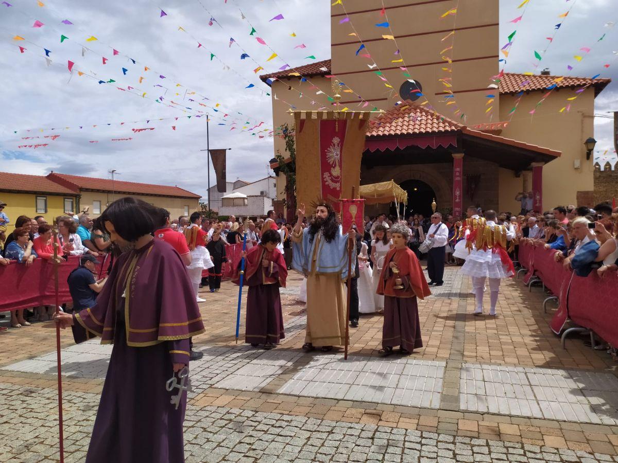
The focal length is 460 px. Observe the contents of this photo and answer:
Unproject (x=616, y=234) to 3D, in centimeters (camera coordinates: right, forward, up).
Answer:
(333, 493, -4)

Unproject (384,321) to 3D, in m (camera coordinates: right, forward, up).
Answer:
(0.94, 5.66, -1.12)

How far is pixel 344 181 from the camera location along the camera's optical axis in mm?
6754

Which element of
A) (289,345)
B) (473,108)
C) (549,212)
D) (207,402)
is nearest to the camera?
(207,402)

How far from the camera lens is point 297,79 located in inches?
849

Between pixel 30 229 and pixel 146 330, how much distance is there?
752cm

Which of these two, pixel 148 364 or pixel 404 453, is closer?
pixel 148 364

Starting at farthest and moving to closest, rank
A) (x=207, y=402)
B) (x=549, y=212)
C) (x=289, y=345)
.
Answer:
(x=549, y=212) → (x=289, y=345) → (x=207, y=402)

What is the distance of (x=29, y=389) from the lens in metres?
4.73

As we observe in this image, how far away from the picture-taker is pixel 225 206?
5247 cm

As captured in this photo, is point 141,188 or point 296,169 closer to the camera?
point 296,169

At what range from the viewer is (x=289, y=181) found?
62.6 ft

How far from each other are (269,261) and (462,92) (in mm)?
15625

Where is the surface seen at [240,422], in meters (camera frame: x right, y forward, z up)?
(-0.58, 3.84, -1.61)

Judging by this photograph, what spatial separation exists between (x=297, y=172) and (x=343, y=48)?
1508 centimetres

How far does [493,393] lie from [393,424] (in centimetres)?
124

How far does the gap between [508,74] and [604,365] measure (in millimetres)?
19832

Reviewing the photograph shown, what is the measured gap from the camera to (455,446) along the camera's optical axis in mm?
3350

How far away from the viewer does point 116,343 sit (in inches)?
110

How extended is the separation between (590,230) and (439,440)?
3.83 meters

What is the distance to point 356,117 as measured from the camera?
6.82m

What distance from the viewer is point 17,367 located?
5.50 metres

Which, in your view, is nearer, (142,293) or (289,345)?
(142,293)
